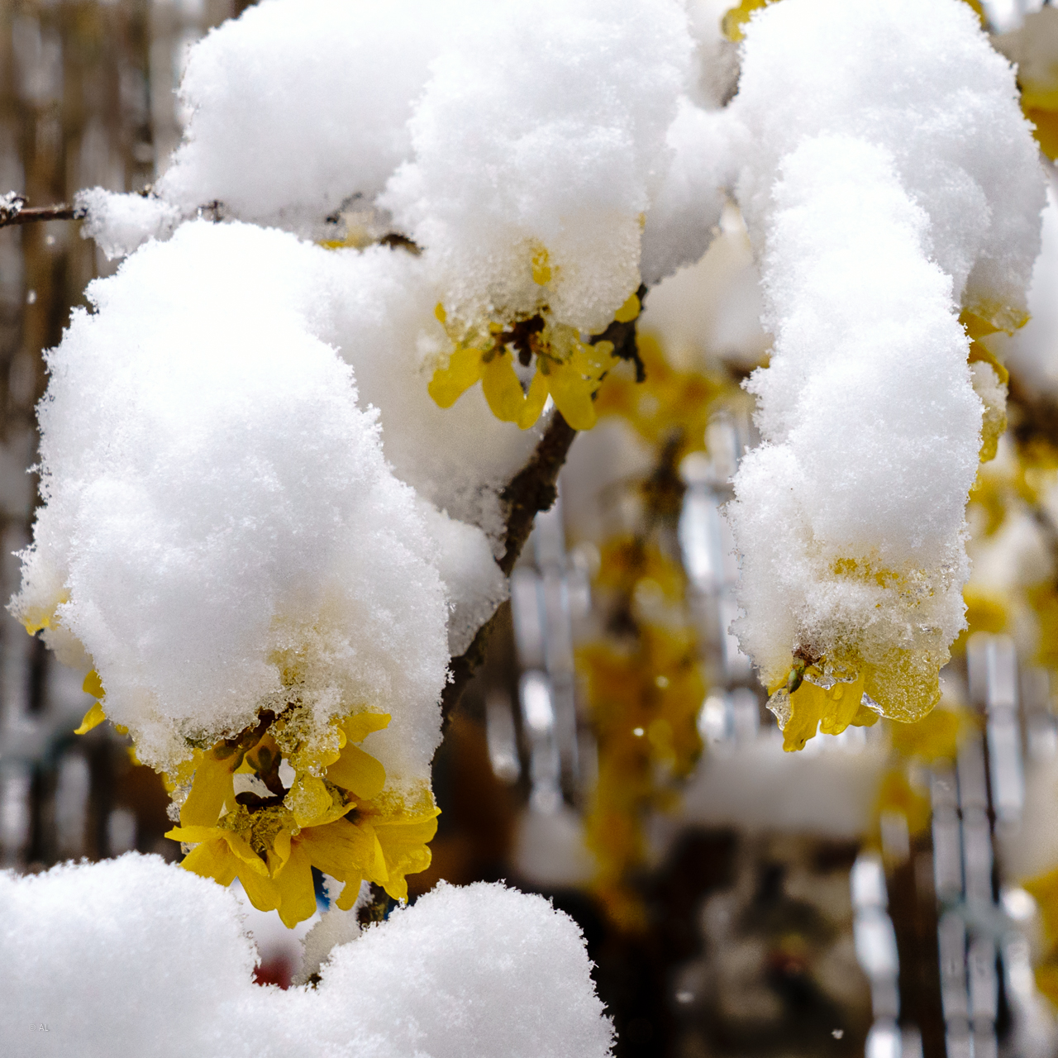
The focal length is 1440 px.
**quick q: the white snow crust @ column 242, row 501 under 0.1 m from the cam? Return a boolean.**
False

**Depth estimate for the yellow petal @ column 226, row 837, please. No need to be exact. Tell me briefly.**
About 0.23 m from the camera.

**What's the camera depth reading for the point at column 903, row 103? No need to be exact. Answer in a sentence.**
It's 0.27 m away.

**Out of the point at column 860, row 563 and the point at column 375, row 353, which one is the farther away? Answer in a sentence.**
It's the point at column 375, row 353.

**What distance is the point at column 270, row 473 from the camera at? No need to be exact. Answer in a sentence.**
It's roughly 0.22 m from the lens.

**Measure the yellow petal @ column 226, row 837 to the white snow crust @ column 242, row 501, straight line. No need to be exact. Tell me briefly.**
Straight line: 0.05 m.

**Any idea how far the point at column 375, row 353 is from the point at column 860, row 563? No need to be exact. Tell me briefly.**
roughly 0.11 m

